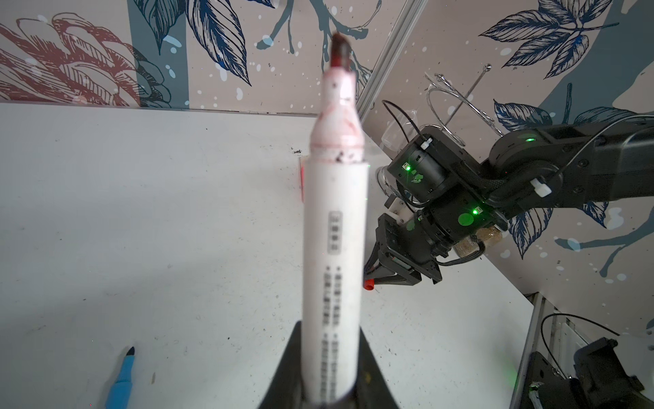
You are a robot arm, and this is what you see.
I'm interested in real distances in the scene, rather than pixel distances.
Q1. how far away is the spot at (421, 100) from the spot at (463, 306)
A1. I get 54.7cm.

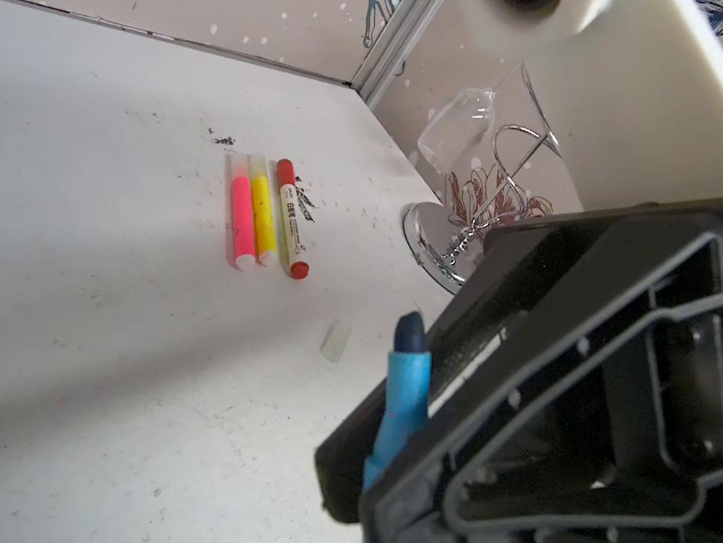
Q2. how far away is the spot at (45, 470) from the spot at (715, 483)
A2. I get 27.2cm.

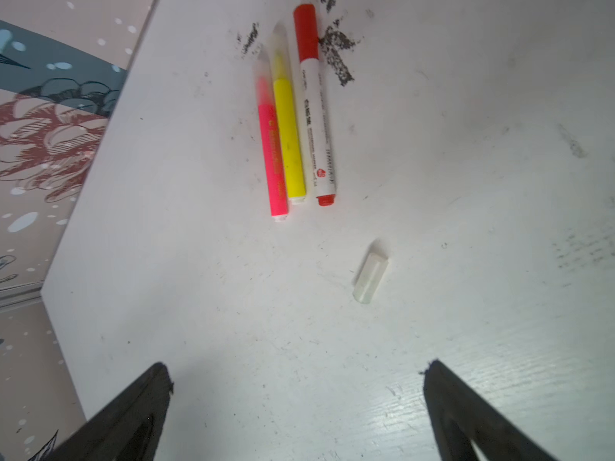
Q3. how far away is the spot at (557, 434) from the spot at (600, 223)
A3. I get 12.5cm.

